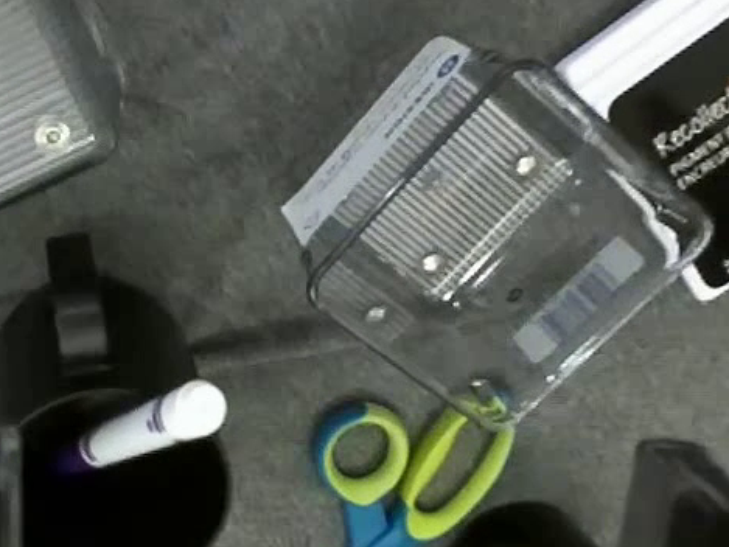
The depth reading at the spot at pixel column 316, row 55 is 17.0 inches.
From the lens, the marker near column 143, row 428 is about 13.9 inches away.
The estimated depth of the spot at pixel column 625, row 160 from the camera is 15.9 inches.
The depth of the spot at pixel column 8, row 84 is 12.9 inches.
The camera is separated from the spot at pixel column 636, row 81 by 17.8 inches.
